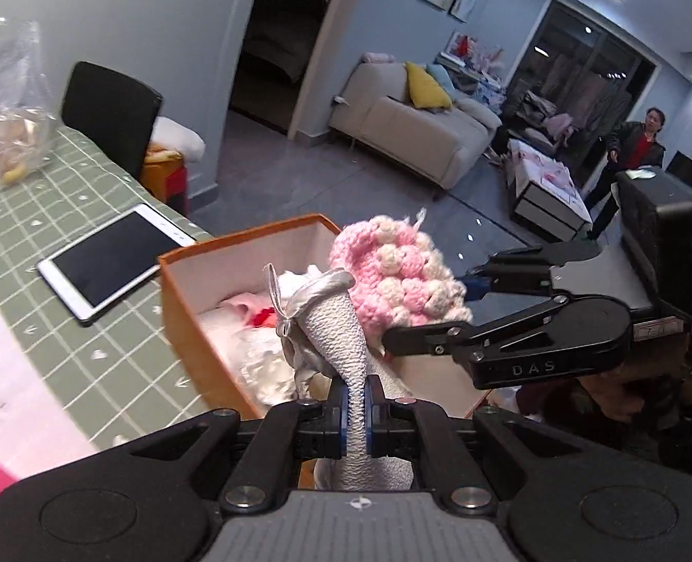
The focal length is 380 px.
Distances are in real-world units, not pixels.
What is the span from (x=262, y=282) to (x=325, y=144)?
238.2 cm

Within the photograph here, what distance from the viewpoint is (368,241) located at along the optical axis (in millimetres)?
222

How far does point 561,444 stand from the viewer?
0.072m

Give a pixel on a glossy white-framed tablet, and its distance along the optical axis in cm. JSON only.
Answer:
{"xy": [111, 259], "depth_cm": 44.8}

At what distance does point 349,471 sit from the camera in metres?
0.125

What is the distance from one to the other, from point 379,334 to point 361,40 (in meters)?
2.580

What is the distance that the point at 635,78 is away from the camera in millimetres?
3317

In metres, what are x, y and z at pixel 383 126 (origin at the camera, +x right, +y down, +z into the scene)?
(0.238, -1.026, 2.392)

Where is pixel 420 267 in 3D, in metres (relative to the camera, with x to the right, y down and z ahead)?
(0.043, -0.008, 0.223)

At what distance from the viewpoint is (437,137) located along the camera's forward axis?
7.430 feet

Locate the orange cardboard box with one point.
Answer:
(194, 310)

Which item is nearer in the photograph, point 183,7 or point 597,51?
point 183,7

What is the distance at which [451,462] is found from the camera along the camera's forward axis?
2.74 inches

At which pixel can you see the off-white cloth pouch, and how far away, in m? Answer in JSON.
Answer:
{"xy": [340, 333], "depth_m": 0.143}

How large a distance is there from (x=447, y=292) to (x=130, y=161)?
660 mm

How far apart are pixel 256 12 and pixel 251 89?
89.7 centimetres

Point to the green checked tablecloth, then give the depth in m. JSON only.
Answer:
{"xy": [70, 341], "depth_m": 0.355}

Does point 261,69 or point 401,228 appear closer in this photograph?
point 401,228

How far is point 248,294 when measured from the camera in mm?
469

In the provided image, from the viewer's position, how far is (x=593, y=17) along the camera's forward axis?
3175mm

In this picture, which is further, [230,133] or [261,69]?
[261,69]
